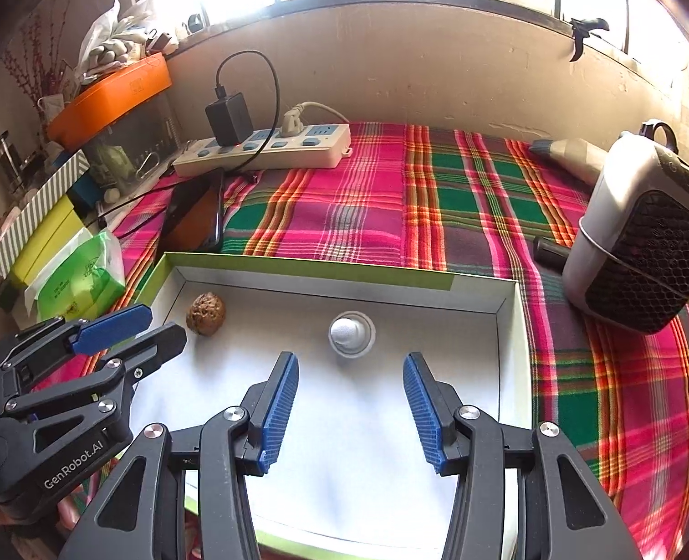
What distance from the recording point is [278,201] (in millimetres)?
254

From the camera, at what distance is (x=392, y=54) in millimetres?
301

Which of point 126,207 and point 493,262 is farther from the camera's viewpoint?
point 126,207

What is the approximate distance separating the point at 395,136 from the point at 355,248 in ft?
0.705

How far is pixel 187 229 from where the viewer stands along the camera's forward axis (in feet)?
0.793

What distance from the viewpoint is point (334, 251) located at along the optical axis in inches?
8.24

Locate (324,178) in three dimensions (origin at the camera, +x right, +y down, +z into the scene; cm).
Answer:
(-2.0, -10.5, 27.8)

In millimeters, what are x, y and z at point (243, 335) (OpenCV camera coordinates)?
(-66, 36, 172)

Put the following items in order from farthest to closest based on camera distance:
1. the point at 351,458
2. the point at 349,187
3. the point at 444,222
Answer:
the point at 349,187, the point at 444,222, the point at 351,458

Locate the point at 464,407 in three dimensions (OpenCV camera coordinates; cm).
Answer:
(3.8, 4.0, 7.7)

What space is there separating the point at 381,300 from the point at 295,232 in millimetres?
100

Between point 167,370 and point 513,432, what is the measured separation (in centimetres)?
20.2

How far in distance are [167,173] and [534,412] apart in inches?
21.27

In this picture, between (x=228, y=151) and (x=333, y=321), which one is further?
(x=228, y=151)

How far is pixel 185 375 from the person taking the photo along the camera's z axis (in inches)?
6.22

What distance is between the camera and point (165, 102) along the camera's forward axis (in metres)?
0.367

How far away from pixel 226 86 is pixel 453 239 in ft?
1.490

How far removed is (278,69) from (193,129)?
215 mm

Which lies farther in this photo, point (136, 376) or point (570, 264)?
point (570, 264)

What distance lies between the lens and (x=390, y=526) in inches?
3.80

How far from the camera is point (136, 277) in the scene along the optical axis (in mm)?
226

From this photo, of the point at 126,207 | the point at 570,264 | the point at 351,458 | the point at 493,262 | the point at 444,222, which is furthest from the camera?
the point at 126,207

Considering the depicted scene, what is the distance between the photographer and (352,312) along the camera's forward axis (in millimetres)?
155
